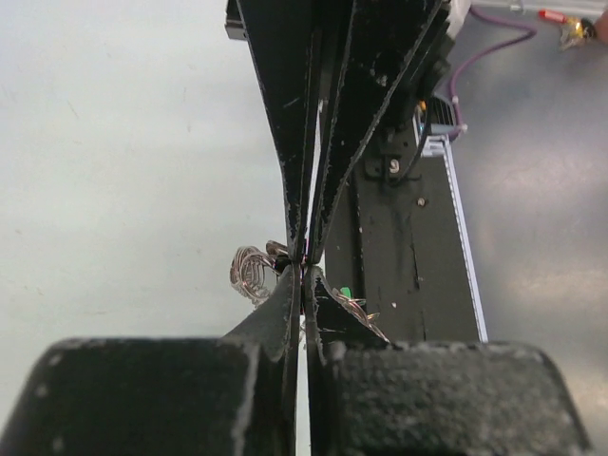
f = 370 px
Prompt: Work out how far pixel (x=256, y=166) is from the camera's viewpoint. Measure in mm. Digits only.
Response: 445

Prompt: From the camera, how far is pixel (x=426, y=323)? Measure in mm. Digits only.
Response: 383

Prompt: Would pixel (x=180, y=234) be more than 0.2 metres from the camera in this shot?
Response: Yes

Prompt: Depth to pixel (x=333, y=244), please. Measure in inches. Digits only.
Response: 16.4

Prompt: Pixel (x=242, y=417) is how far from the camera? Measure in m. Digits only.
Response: 0.034

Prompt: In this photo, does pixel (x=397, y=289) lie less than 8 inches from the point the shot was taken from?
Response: No

